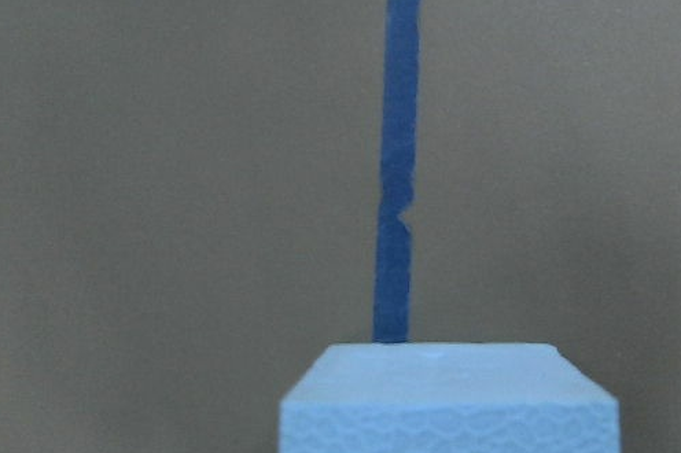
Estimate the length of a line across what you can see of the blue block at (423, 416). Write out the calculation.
Real span ≈ 5.9 cm
Edge pixels: (280, 416), (617, 416)
Span in pixels = 617 - 280 = 337 px
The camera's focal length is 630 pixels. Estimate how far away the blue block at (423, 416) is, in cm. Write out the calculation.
Distance = focal length · real span / span in pixels = 630 · 5.9 / 337 = 11.0 cm
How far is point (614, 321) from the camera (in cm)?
17.5
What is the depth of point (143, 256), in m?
0.180
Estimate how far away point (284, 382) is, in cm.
17.6
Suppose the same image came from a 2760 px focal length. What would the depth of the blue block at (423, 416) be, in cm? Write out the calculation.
Distance = focal length · real span / span in pixels = 2760 · 5.9 / 337 = 48.3 cm
